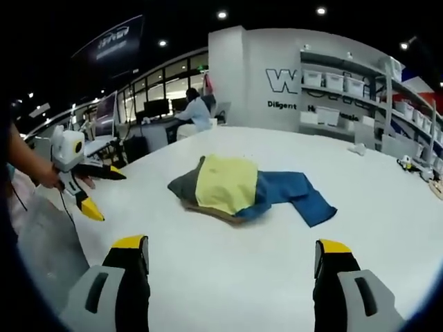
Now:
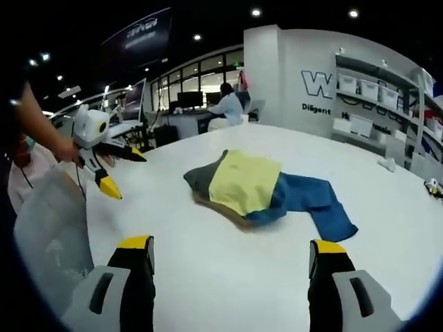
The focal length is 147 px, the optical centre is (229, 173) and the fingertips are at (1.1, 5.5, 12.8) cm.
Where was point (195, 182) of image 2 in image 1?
[181, 191]
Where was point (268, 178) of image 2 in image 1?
[248, 177]
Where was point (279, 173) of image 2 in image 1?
[257, 171]
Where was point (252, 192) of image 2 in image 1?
[237, 192]
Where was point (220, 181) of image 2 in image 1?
[204, 186]
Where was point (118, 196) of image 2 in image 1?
[100, 217]
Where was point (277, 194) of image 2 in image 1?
[260, 191]
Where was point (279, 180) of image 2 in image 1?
[259, 178]
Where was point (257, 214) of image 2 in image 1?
[245, 211]
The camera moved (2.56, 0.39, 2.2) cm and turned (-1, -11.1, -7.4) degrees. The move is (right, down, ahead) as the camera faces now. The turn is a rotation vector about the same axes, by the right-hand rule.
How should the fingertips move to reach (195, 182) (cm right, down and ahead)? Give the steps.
Match in image 1: (181, 191)
Lens distortion: too large to triangulate
Estimated depth ≈ 35.5 cm
Right of the camera ≈ -8.4 cm
Down from the camera ≈ 2.4 cm
From the fingertips = (right, down, depth) − fingertips = (-8.4, 2.4, 35.5) − (1.1, 5.5, 12.8) = (-9.5, -3.1, 22.7) cm
Between the fingers? no
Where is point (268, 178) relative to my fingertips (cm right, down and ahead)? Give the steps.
Match in image 1: (248, 177)
Lens distortion: small
Corrected for the turn = (248, 177) rotated by (1, 11.1, 7.4) degrees = (277, 179)
Parallax in x = 277 − 268 = 9 px, too small to triangulate
Estimated depth ≈ 31.1 cm
Right of the camera ≈ 8.4 cm
Down from the camera ≈ 1.1 cm
From the fingertips = (right, down, depth) − fingertips = (8.4, 1.1, 31.1) − (1.1, 5.5, 12.8) = (7.3, -4.4, 18.3) cm
Between the fingers? no
